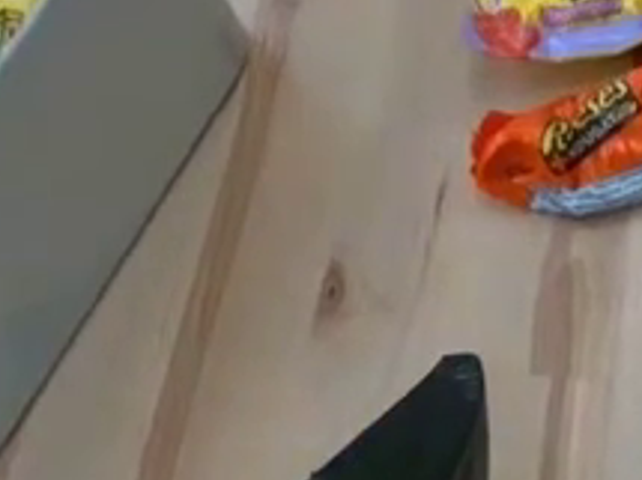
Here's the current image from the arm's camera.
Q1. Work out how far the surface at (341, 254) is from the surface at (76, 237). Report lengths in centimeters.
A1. Approximately 7.7 centimeters.

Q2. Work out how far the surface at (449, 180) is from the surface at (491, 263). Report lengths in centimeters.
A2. Approximately 3.1 centimeters.

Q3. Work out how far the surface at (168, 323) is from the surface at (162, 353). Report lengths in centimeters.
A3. Approximately 0.9 centimeters.

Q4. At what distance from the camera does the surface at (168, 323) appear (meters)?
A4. The camera is 0.302 meters from the surface at (168, 323).

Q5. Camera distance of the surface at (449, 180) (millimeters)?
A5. It's about 281 millimeters away.

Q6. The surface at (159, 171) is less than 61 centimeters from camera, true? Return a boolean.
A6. true

